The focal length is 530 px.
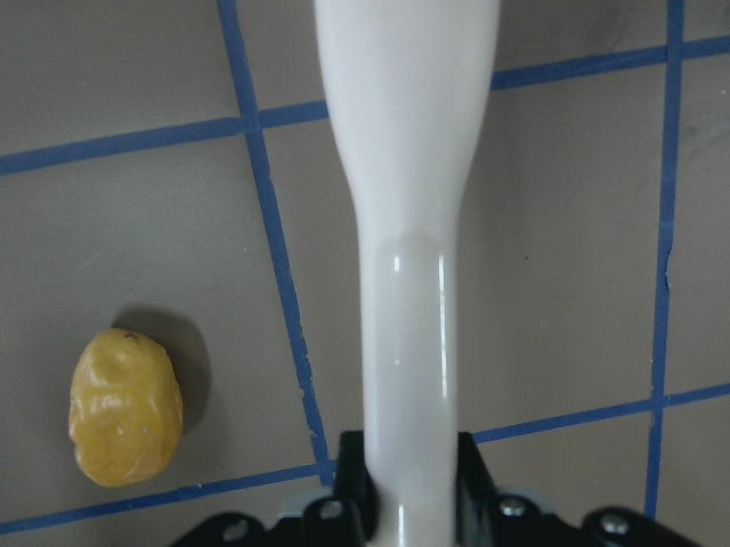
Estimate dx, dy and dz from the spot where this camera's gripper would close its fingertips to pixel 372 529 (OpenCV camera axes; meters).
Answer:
(-0.011, 0.003, -0.032)

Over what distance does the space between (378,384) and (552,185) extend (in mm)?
239

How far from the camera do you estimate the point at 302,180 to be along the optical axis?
1.007ft

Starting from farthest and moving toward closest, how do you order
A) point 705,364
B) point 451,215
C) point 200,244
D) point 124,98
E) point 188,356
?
1. point 705,364
2. point 188,356
3. point 200,244
4. point 124,98
5. point 451,215

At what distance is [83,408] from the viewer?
28.6 centimetres

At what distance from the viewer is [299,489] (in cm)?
37.9

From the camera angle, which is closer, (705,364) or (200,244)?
(200,244)

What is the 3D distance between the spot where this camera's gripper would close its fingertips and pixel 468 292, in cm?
19.3

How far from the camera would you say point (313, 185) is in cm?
30.8

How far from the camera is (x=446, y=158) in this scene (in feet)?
0.380

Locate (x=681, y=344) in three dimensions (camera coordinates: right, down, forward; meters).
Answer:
(0.218, 0.053, 0.370)

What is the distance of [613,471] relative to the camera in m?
0.401

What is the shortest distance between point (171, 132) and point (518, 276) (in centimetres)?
22.5

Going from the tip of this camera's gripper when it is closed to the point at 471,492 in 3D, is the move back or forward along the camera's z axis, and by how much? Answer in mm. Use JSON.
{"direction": "back", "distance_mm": 35}

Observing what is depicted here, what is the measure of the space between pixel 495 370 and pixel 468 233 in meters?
0.102

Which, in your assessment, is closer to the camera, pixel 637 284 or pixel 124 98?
pixel 124 98

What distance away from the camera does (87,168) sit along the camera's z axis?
0.962ft

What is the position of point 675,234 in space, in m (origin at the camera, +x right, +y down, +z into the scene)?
(0.197, -0.023, 0.341)

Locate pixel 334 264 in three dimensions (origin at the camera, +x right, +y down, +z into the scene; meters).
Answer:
(-0.023, -0.003, 0.326)

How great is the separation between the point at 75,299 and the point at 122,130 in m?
0.107

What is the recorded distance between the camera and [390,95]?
0.111 m

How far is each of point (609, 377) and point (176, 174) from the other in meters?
0.317

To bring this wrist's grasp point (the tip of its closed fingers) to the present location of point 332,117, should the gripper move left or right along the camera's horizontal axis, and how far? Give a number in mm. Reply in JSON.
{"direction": "left", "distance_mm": 20}

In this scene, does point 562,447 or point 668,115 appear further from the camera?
point 562,447

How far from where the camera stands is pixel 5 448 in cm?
34.6

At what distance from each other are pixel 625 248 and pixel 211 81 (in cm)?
27.2

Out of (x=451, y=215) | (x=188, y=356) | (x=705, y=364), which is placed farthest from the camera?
(x=705, y=364)
